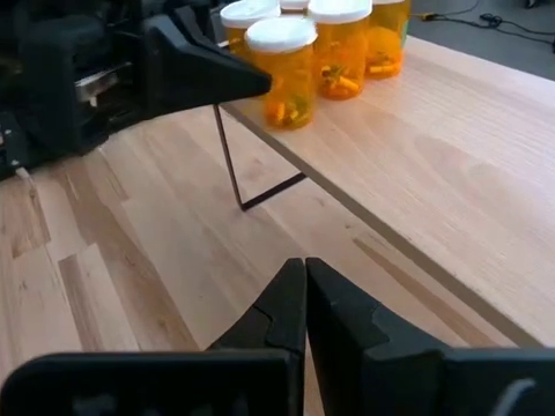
Camera-to-spot at x=283, y=242 range? Report lengths in mm. Leave out the unit.

390

What depth would a depth sensor at the camera report for the spot at x=164, y=305? Report lengths in mm. Leave out the unit.

351

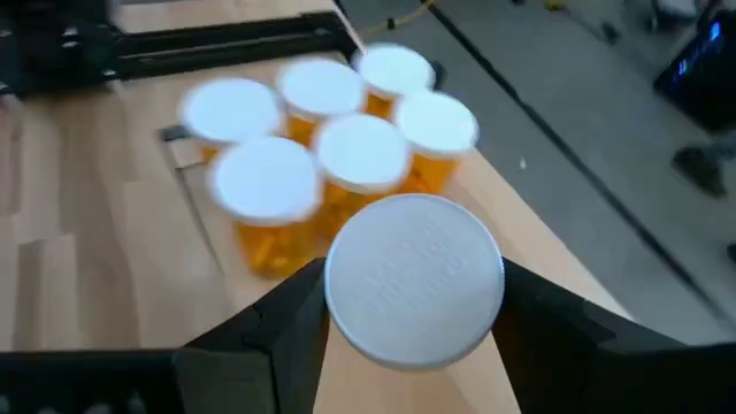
Camera-to-white-capped medicine bottle located at x=414, y=280 range? Report lengths in mm. Leave out the unit.

94

What depth would a depth sensor at the camera report for the spot at x=225, y=304? Report lengths in mm. Leave out the unit.

333

